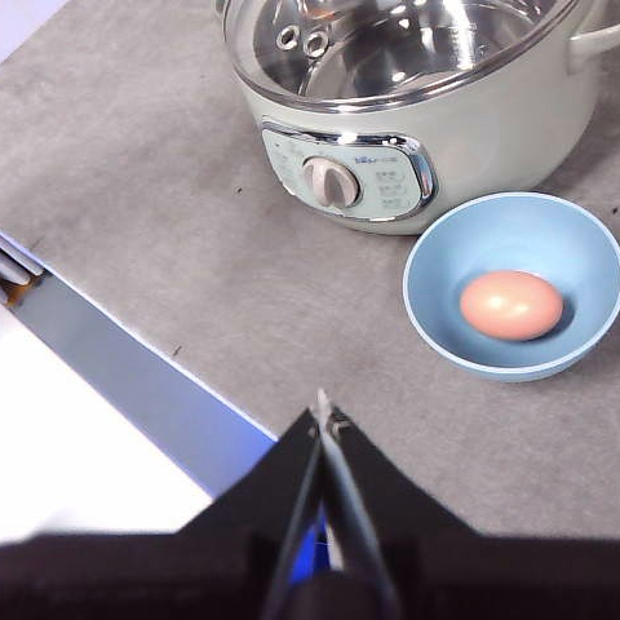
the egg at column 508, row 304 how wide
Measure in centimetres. 5.8 centimetres
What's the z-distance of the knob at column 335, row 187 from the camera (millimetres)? 364 millimetres
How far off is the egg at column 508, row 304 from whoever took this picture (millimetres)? 346 millimetres
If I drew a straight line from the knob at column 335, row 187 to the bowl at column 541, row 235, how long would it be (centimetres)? 13.3 centimetres
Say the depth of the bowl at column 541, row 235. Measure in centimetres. 36.8 centimetres
